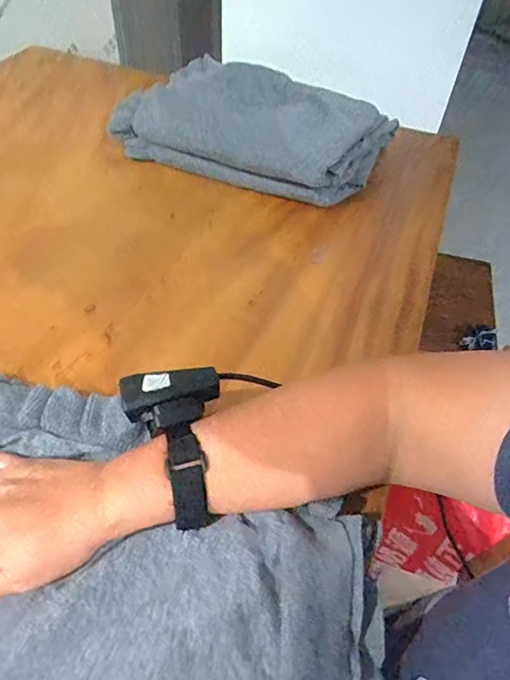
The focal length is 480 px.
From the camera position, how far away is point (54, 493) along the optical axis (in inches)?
12.76

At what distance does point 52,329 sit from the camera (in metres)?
0.47

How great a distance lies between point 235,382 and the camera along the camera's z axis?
1.177 feet

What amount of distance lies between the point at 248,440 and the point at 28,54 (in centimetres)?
97.5

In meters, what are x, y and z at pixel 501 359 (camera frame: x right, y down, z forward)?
(0.158, 0.013, 0.310)

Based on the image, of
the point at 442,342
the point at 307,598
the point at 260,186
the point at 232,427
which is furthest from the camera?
the point at 442,342

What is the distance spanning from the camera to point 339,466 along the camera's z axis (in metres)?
0.33

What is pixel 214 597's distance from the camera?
294 mm

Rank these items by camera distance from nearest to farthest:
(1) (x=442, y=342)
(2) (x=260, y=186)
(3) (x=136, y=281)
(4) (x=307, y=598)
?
(4) (x=307, y=598)
(3) (x=136, y=281)
(2) (x=260, y=186)
(1) (x=442, y=342)

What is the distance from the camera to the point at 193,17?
3.522 feet

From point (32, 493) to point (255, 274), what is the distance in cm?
30.5

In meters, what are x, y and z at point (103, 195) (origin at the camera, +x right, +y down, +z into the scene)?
(-0.197, -0.188, 0.631)

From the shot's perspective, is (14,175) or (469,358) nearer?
(469,358)

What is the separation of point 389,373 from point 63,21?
103.3 cm

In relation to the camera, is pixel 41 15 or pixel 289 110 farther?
pixel 41 15

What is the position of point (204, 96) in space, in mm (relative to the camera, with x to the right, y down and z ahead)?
(-67, -321, 639)

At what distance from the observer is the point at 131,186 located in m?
0.64

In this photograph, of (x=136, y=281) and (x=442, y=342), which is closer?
(x=136, y=281)

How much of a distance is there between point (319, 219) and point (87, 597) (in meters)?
0.46

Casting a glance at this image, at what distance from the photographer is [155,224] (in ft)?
1.96

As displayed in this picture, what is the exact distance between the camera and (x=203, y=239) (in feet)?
1.86

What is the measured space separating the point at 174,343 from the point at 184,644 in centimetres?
25.4

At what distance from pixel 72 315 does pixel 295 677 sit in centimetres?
36.6
